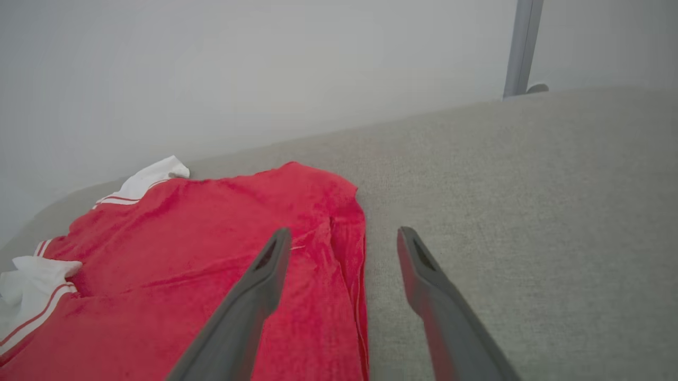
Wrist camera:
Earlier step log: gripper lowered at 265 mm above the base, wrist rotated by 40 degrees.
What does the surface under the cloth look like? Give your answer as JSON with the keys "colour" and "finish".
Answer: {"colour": "grey", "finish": "plain"}
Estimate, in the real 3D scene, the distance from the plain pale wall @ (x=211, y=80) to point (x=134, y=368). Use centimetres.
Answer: 48.8cm.
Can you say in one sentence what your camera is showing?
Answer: A red piece of fabric with white striped edging lies on a grey surface in front of a pale wall, with two dark gripper fingers reaching in from the bottom.
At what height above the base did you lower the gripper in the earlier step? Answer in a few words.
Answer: 265 mm
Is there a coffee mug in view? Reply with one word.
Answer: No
